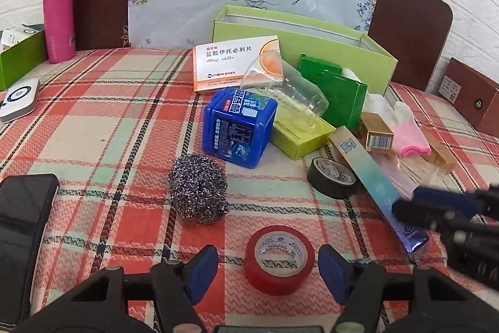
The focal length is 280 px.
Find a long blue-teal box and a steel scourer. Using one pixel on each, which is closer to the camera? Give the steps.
Long blue-teal box: pixel (376, 183), depth ~ 22.3 cm
Steel scourer: pixel (198, 192), depth ~ 17.6 cm
Depths: 17.6 < 22.3
Answer: steel scourer
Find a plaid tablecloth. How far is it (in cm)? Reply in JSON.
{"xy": [123, 138], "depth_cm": 25.5}
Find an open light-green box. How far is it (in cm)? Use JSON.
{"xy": [308, 38], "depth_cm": 33.7}
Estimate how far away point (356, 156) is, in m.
0.247
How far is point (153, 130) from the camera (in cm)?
27.5
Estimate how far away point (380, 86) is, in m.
0.393
